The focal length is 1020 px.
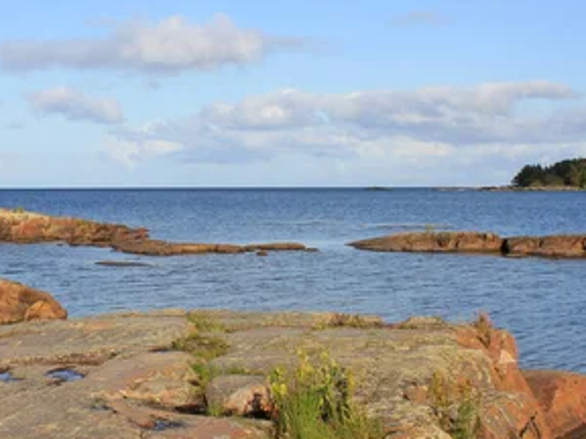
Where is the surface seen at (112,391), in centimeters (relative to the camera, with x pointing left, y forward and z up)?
(205, 1161, -196)

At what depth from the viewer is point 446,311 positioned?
29.3 meters

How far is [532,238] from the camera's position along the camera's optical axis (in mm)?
56542

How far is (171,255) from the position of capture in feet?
174

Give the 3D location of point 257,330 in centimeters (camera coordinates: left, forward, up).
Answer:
(56, 1606, -174)

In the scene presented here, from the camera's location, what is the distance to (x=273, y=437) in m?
10.1

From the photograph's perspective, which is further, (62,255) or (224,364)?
(62,255)

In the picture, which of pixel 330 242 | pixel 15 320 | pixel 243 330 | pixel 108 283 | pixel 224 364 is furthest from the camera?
pixel 330 242

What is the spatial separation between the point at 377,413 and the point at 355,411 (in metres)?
0.53

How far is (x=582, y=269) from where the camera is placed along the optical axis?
45.1 m

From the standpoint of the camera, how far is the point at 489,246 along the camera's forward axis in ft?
187

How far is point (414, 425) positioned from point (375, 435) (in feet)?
1.67

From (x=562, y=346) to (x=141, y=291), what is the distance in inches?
641

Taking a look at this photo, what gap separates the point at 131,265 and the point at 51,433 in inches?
1422

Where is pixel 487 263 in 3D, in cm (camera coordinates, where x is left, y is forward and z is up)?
(-911, 4825, -206)

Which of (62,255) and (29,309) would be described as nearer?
(29,309)

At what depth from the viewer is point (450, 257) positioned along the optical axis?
2051 inches

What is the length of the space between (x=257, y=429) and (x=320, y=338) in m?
4.71

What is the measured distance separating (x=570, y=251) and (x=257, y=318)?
127ft

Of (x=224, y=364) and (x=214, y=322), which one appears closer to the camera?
(x=224, y=364)

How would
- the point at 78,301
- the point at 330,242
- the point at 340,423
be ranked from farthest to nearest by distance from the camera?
1. the point at 330,242
2. the point at 78,301
3. the point at 340,423

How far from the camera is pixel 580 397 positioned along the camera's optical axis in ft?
54.3

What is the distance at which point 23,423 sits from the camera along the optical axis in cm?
1039
